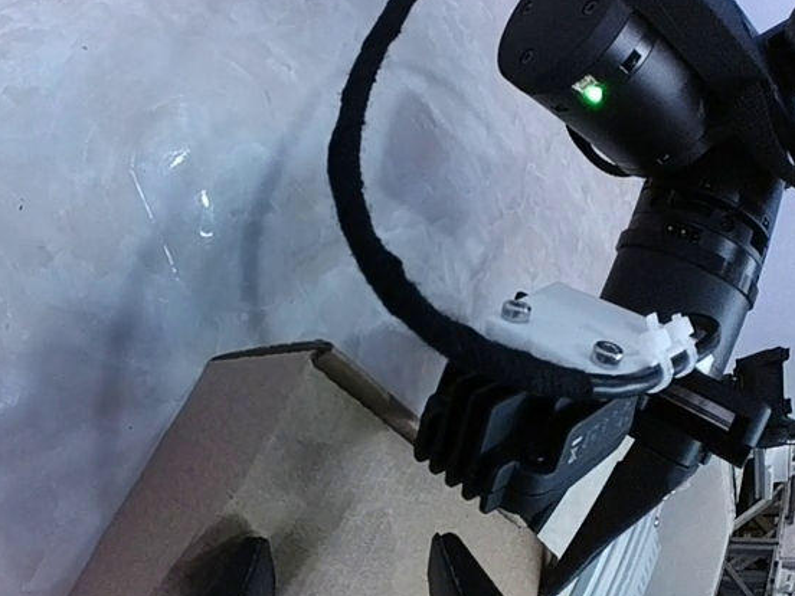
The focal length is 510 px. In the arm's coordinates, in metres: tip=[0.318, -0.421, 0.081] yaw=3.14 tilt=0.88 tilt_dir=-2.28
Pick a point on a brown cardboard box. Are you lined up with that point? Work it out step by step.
Brown cardboard box: at (281, 451)
Going straight down, the gripper lands at: (321, 546)
Error right in the image ≈ -0.009 m
Error up in the image ≈ 0.022 m
Image right, in the arm's axes = (cos(yaw), sin(yaw)) = (cos(3.14), sin(3.14)) = (-1.000, 0.002)
Image up, in the arm's axes = (-sin(yaw), cos(yaw)) = (-0.002, -1.000)
Move = error right · image right + error up · image up = -0.009 · (-1.000, 0.002) + 0.022 · (-0.002, -1.000) = (0.009, -0.022) m
Goal = tip + move = (0.318, -0.421) + (0.009, -0.022) = (0.327, -0.443) m
Length of the move = √(0.009² + (-0.022)²) = 0.024 m
Lined up (within 0.02 m)? 0.024 ≥ 0.02, so no
